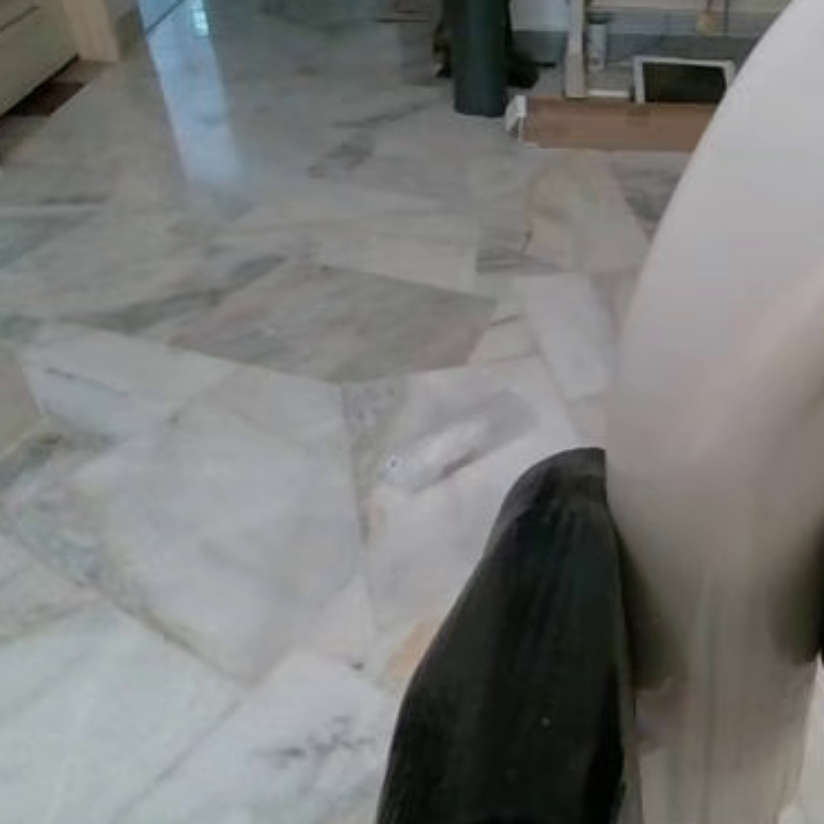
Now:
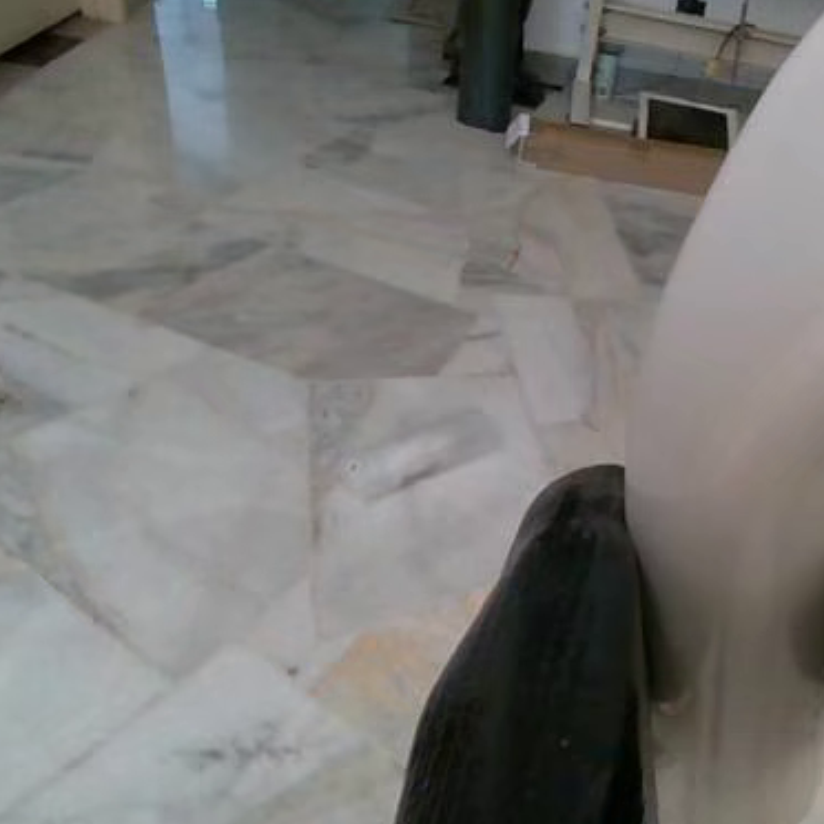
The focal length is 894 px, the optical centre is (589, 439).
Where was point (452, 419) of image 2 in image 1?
[485, 405]
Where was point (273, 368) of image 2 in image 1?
[305, 378]
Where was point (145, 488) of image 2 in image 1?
[197, 507]
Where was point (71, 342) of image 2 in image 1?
[111, 376]
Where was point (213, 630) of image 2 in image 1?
[279, 635]
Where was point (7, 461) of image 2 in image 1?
[66, 498]
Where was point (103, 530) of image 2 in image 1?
[163, 552]
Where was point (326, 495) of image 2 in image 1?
[371, 493]
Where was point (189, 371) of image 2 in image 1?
[225, 390]
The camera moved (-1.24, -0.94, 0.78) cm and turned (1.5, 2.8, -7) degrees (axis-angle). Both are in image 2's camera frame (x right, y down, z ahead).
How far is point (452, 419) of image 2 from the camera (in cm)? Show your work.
In image 1: (485, 405)
Lens distortion: small
Corrected for the turn = (485, 405) rotated by (-1.5, -2.8, 7) degrees = (444, 413)
Disparity in x = 444 − 452 = -8 px, too small to triangulate
Estimated depth ≈ 122.1 cm
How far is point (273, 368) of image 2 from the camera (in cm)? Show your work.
In image 1: (305, 378)
Lens distortion: small
Corrected for the turn = (305, 378) rotated by (-1.5, -2.8, 7) degrees = (265, 363)
Disparity in x = 265 − 273 = -8 px, too small to triangulate
Estimated depth ≈ 124.2 cm
